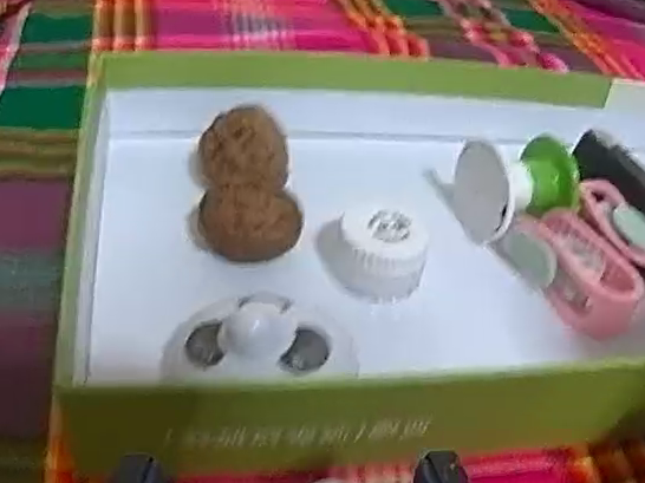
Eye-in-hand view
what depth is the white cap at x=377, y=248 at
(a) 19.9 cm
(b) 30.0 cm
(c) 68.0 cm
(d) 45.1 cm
a

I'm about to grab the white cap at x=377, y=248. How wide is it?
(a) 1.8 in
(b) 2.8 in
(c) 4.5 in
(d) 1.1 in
d

